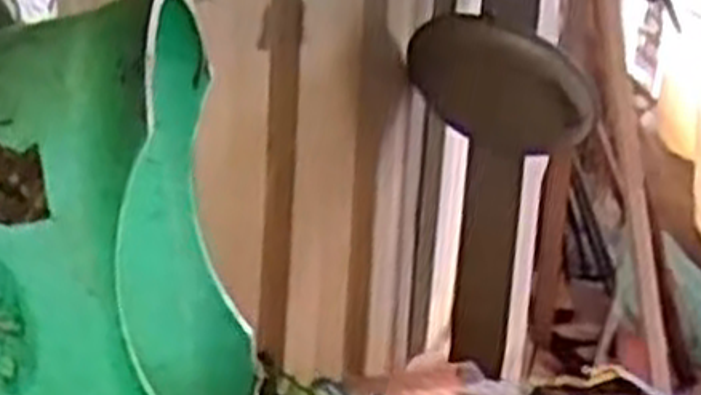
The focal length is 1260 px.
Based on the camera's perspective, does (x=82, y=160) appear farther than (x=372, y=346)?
No

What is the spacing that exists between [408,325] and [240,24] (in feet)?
2.317

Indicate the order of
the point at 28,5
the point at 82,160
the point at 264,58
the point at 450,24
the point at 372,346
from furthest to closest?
the point at 372,346 > the point at 450,24 > the point at 264,58 > the point at 28,5 > the point at 82,160

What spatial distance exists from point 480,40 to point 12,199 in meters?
0.926

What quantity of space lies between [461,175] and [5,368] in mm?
1080

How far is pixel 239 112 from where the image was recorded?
132.3 centimetres

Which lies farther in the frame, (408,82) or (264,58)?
(408,82)

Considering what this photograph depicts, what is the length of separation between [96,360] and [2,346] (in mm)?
52

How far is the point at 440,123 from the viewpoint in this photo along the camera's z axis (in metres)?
1.632

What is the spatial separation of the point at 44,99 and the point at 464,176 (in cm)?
108.7

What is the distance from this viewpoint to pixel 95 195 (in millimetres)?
644

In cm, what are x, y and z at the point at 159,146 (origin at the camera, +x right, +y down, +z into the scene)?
(-12.8, -3.4, 83.8)

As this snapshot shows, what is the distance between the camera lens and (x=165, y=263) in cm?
84.2

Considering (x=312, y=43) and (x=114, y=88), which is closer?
(x=114, y=88)

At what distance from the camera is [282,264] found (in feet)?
4.645

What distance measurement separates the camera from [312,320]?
1.634 meters

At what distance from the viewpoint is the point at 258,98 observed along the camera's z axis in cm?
131.6

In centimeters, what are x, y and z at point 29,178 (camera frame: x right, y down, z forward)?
(-16.9, -1.0, 65.5)

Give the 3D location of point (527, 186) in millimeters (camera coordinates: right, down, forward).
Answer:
(237, -15, 1702)

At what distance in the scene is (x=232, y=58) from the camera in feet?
4.197

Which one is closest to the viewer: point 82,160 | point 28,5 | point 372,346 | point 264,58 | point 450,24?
point 82,160

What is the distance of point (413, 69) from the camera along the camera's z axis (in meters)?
1.605

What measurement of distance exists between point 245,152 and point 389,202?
1.264 feet
